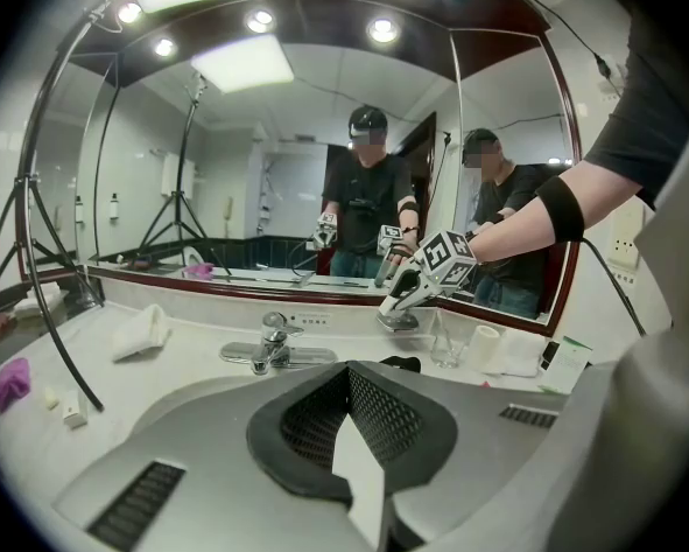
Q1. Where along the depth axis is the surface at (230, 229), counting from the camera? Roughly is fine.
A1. about 64 inches

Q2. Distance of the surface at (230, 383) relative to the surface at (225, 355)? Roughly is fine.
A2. about 3 inches

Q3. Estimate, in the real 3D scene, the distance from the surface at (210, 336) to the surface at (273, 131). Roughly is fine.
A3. about 87 inches

